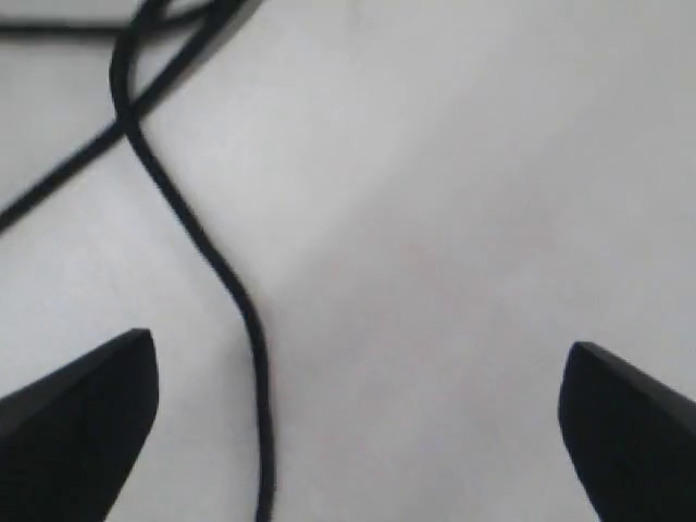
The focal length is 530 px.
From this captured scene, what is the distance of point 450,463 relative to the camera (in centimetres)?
27.4

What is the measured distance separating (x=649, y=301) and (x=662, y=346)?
0.026 metres

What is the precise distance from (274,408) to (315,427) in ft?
0.075

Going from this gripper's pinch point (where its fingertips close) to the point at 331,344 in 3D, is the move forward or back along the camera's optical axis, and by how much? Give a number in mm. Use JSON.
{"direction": "forward", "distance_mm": 143}

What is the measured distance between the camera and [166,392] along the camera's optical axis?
0.252m

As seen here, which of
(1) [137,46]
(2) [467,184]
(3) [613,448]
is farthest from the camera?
(2) [467,184]

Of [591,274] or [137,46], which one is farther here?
[591,274]

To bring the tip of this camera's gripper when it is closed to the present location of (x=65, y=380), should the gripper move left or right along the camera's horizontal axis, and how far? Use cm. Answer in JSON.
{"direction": "left", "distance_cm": 4.9}

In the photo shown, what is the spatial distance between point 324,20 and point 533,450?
239mm

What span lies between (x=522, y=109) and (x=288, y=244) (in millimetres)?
134

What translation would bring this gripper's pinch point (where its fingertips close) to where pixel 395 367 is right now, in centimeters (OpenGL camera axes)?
(2.3, -3.0, -14.8)

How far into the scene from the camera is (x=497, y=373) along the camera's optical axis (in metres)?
0.276

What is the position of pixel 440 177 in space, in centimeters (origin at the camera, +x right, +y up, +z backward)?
(4.7, 3.0, -26.6)

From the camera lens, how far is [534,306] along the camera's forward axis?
0.277 m

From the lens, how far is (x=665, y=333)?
289mm

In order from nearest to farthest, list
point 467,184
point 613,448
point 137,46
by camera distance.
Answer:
1. point 613,448
2. point 137,46
3. point 467,184

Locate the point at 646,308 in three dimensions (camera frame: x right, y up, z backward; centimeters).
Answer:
(15.9, -3.7, -28.7)

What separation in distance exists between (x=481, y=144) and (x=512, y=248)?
55 millimetres

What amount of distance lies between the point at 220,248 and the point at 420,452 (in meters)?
0.143

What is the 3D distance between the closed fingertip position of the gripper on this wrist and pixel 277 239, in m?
0.144

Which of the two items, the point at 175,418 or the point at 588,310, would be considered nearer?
the point at 175,418

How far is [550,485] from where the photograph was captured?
283mm

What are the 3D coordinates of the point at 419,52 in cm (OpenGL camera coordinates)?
(3.5, 9.0, -25.8)

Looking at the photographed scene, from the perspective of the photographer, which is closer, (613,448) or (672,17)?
(613,448)

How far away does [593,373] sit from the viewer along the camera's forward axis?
0.350ft

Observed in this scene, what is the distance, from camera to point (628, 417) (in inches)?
3.75

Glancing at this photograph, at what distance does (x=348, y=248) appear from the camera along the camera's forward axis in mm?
261
